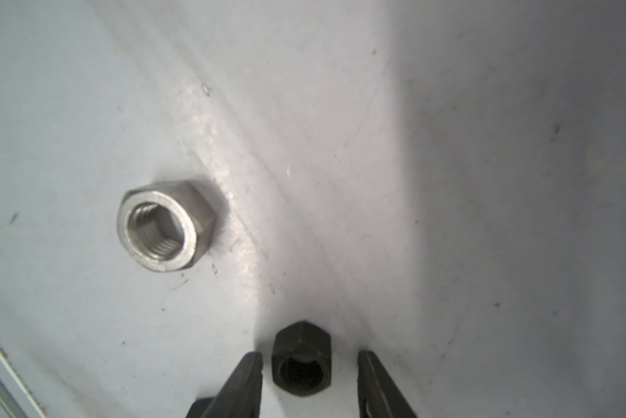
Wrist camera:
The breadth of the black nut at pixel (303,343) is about 2.0 centimeters.
